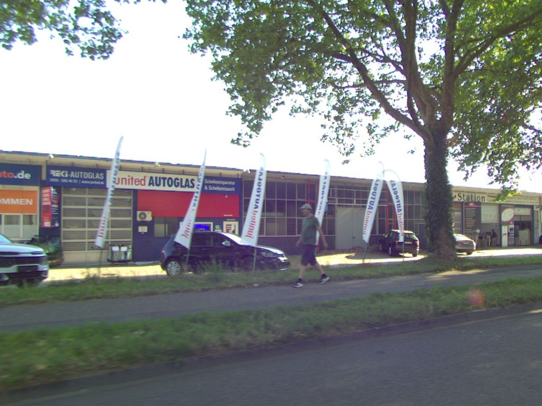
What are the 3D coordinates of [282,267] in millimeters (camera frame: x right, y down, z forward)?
(319, 1626, 10760)

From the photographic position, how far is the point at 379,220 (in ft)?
105

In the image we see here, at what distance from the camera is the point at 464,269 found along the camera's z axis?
11282mm

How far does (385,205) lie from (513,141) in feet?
31.6

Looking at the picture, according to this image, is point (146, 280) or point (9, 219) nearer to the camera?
point (146, 280)

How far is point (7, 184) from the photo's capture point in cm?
2045

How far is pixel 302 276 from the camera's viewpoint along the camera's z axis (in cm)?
971

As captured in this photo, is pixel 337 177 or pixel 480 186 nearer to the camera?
pixel 337 177

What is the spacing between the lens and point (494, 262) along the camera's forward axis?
42.1ft

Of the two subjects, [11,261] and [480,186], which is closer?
[11,261]

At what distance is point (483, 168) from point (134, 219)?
20.9 metres

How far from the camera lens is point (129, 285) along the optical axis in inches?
311

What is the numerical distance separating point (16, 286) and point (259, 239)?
670 centimetres

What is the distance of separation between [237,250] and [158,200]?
12.7 meters

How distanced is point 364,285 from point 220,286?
9.60ft

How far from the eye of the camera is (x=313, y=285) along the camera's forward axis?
27.1 feet

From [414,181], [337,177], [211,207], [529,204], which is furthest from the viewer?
[529,204]

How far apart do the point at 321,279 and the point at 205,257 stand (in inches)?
110

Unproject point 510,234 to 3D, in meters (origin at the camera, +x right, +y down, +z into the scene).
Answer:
(26.46, 3.33, 44.91)

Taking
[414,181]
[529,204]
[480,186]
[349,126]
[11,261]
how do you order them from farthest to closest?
[529,204]
[480,186]
[414,181]
[349,126]
[11,261]

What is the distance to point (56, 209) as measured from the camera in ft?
69.8

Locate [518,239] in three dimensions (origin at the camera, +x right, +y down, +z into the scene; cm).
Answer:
(2658, 377, 4377)

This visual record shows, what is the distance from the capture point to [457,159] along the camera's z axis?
893 inches
